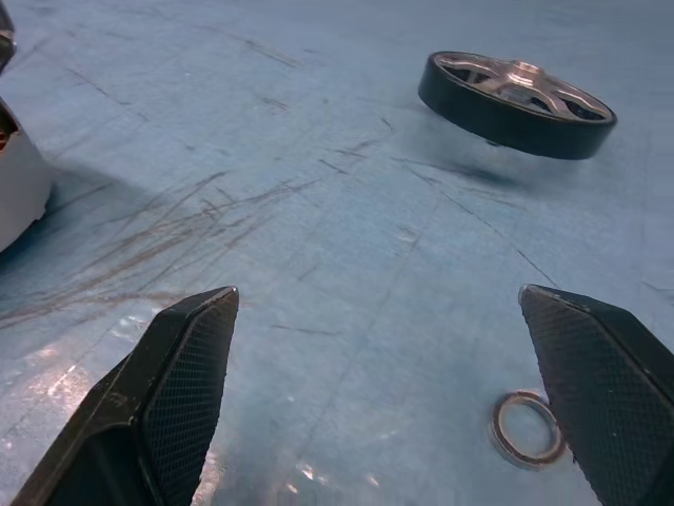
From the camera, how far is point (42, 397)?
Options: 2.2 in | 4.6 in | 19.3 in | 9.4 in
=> 4.6 in
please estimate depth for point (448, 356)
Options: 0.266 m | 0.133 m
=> 0.133 m
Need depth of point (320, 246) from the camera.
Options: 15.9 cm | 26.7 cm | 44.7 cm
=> 15.9 cm
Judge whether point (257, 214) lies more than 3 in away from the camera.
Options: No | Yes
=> Yes
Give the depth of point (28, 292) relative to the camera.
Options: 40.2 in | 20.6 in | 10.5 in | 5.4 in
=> 5.4 in
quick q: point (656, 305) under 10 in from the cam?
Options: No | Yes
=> Yes
